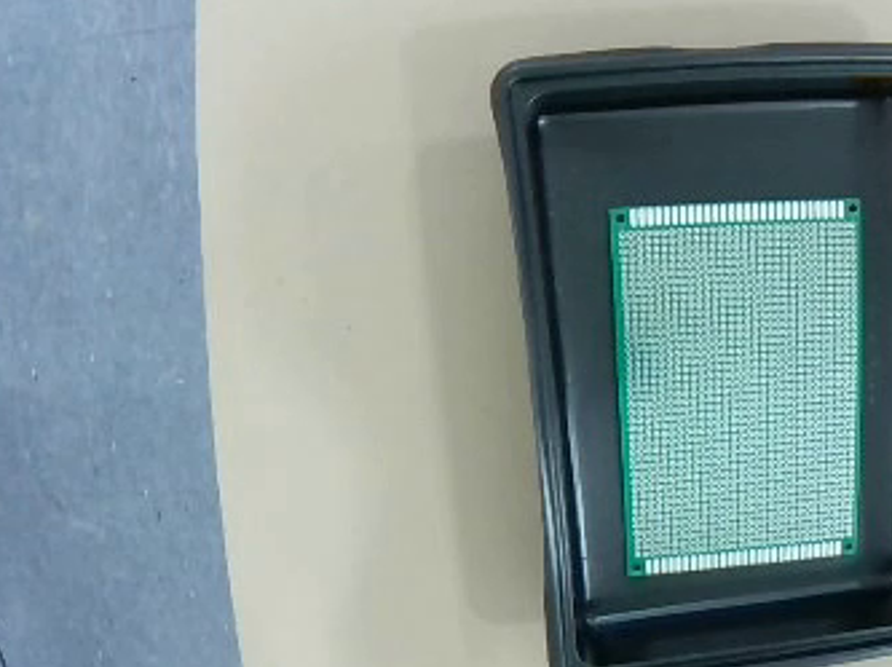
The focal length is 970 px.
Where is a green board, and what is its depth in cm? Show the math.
Location: (737, 293)
Opposite edges: (735, 205), (750, 563)
Apparent size = sqrt((750 - 735)**2 + (563 - 205)**2) = 358 px
Physical size ~ 11.8 cm
Distance = focal length * physical size / apparent size = 970 * 11.8 / 358 = 32.0 cm
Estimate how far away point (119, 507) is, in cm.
121.3
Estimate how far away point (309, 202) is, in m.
0.277
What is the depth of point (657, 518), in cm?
31.2
